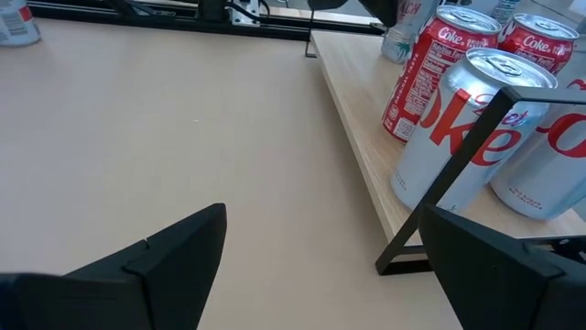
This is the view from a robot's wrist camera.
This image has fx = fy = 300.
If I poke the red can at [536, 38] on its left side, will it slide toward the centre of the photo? no
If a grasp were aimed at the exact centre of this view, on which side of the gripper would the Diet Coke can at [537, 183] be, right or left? right
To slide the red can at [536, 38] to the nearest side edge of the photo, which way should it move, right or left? right
